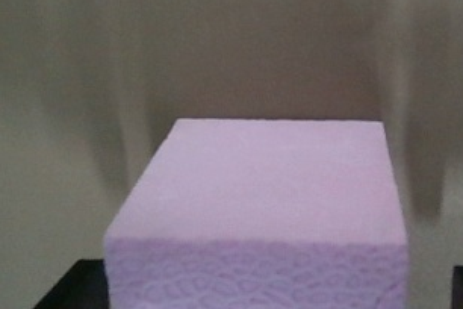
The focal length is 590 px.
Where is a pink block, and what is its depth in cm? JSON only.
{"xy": [257, 244], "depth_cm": 10.8}
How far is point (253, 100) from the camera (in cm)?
17.2
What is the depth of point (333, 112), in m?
0.169
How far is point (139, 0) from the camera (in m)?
0.170
